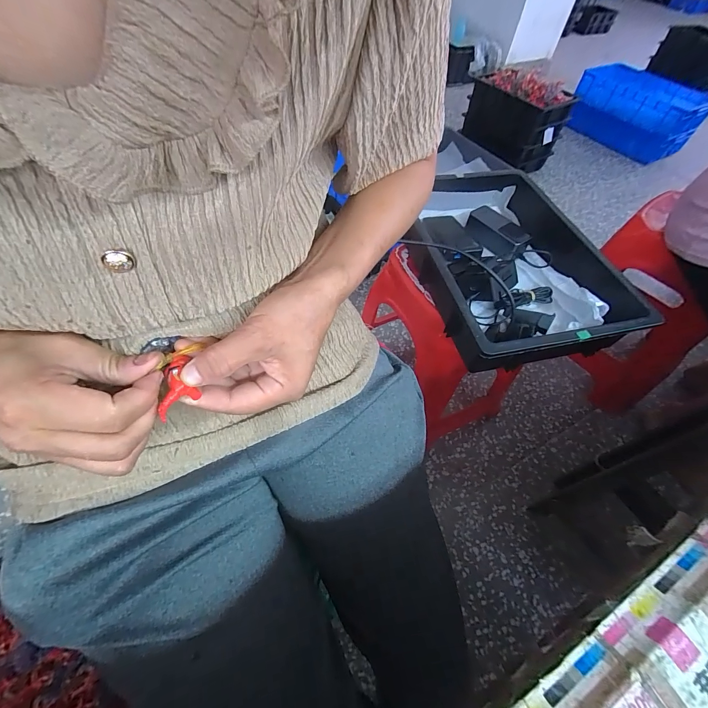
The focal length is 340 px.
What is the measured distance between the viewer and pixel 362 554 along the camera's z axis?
1.295 feet

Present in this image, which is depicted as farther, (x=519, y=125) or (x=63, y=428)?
(x=519, y=125)

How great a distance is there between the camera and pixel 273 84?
0.476 ft

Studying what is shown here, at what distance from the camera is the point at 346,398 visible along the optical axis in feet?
1.094

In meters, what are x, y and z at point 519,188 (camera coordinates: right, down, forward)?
(0.358, -0.358, 0.740)

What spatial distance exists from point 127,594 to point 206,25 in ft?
1.124

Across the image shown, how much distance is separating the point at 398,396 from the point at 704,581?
26.1 centimetres

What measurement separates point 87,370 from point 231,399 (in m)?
0.087

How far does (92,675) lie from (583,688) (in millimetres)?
801

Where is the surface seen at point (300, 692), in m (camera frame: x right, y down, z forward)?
(-0.047, 0.294, 0.297)

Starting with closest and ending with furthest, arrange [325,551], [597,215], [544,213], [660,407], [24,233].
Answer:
[24,233] < [325,551] < [544,213] < [660,407] < [597,215]

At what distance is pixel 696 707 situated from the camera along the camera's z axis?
0.139 meters

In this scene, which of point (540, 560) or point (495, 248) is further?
point (540, 560)

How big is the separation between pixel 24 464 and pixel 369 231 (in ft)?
1.069

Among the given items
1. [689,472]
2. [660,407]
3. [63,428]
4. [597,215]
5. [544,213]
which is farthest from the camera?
[597,215]

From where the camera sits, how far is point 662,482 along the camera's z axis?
3.110 ft

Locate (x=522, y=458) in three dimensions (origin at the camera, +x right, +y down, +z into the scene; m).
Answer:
(0.452, 0.280, 0.919)

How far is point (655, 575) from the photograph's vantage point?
17.4cm

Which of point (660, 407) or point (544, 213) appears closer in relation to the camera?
point (544, 213)

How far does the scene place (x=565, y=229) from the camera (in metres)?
0.665

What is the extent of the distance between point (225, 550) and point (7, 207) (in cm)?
27.0

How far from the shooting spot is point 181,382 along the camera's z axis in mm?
227

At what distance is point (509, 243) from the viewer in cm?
69.9
